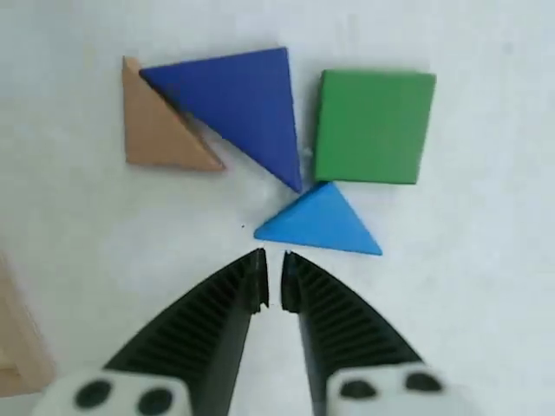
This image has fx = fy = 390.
<question>Looking at this photo, what's the depth of the spot at (510, 219), in mm? Tell me briefly.</question>
<answer>From the viewpoint of this photo, the spot at (510, 219) is 145 millimetres away.</answer>
<question>Looking at this photo, what's the depth of the spot at (539, 121), in mm? Tell me briefly.</question>
<answer>From the viewpoint of this photo, the spot at (539, 121) is 133 millimetres away.</answer>
<question>Looking at this photo, what's the depth of the spot at (173, 261), in mm? Tell me briefly.</question>
<answer>From the viewpoint of this photo, the spot at (173, 261) is 156 millimetres away.</answer>
<question>Looking at this photo, what's the depth of the spot at (277, 120), in mm? Tell me briefly.</question>
<answer>From the viewpoint of this photo, the spot at (277, 120) is 130 millimetres away.</answer>
<question>Looking at this photo, what's the depth of the spot at (396, 344), in mm? Tell me briefly.</question>
<answer>From the viewpoint of this photo, the spot at (396, 344) is 87 millimetres away.</answer>
